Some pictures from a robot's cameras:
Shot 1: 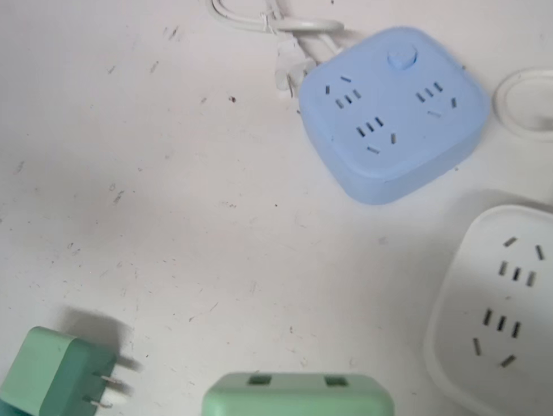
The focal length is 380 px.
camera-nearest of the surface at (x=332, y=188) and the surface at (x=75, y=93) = The surface at (x=332, y=188).
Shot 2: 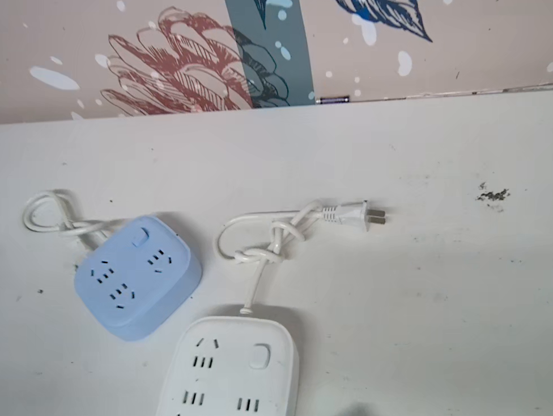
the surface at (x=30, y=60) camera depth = 558 millimeters.
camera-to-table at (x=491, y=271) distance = 308 millimeters.
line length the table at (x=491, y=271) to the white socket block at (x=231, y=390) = 229 millimeters.
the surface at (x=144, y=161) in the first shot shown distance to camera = 296 millimeters.
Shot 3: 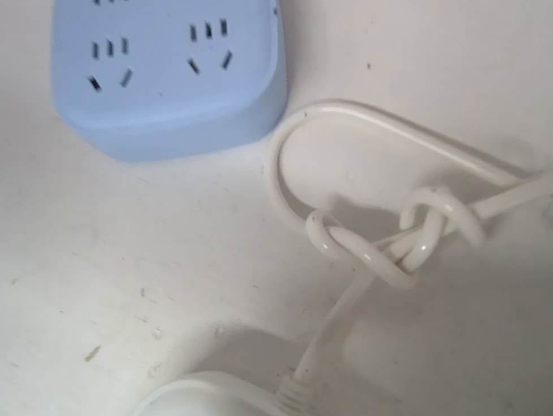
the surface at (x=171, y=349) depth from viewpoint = 159 millimeters.
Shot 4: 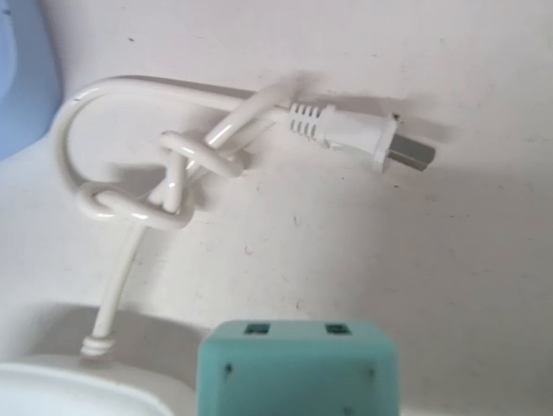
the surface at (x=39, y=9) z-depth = 204 millimeters.
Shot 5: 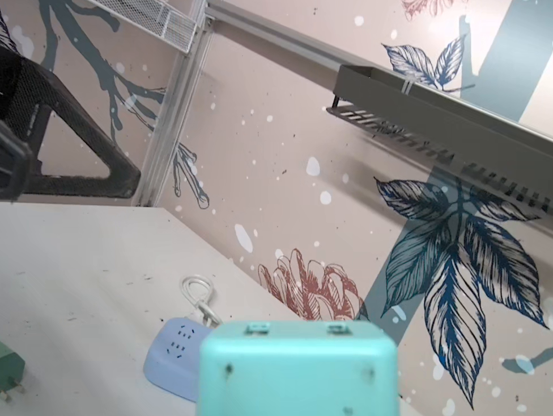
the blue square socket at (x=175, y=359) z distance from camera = 421 millimeters.
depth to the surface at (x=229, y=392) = 70 millimeters.
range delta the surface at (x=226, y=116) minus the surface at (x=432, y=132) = 372 millimeters.
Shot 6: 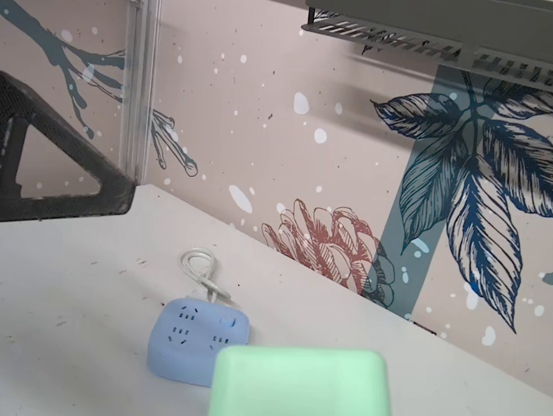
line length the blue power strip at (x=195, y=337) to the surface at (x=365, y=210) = 349 millimeters.
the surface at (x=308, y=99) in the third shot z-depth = 181 millimeters.
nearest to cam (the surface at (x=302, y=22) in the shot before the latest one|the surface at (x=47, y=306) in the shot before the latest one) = The surface at (x=47, y=306) in the shot before the latest one.
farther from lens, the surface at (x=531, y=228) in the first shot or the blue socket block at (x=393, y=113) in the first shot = The blue socket block at (x=393, y=113) in the first shot.
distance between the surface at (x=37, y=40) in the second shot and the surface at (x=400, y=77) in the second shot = 472 millimeters.
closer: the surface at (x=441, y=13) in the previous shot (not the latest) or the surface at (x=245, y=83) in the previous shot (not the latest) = The surface at (x=441, y=13) in the previous shot (not the latest).
